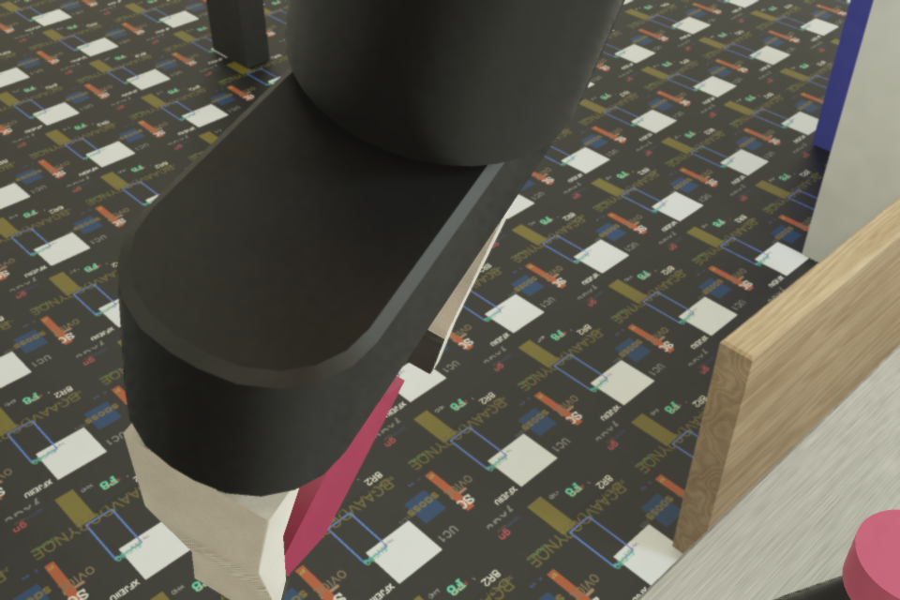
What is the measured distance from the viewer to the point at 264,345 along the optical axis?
0.465 feet

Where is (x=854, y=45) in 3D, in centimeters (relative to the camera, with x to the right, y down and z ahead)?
(91.9, -57.8, 232.6)

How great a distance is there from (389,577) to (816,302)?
28.98 inches

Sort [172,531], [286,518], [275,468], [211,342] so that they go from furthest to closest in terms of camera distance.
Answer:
1. [172,531]
2. [286,518]
3. [275,468]
4. [211,342]

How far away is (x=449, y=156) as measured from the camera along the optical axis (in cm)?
16.4

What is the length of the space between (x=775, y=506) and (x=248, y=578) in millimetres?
377

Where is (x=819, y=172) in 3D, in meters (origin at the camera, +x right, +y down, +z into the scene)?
(0.878, -0.304, 2.429)

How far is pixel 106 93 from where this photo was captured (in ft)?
8.87

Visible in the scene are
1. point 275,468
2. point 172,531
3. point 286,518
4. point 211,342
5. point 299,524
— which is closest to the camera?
point 211,342

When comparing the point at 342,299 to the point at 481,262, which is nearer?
the point at 342,299

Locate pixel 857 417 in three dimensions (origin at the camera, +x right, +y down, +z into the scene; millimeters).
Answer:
(233, 67, 585)

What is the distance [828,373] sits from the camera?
5.173 feet

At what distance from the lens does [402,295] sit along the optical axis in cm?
15.3

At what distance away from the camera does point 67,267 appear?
6.973 feet

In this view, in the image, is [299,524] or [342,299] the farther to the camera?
[299,524]

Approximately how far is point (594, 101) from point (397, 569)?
60.35 inches

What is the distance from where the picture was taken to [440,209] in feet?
0.54

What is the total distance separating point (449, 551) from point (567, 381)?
436 millimetres

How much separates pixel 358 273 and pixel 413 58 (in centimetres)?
3.2

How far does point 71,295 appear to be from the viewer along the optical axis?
80.89 inches

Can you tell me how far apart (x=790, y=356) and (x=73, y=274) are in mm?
1436

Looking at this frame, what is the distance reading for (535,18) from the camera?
5.65 inches
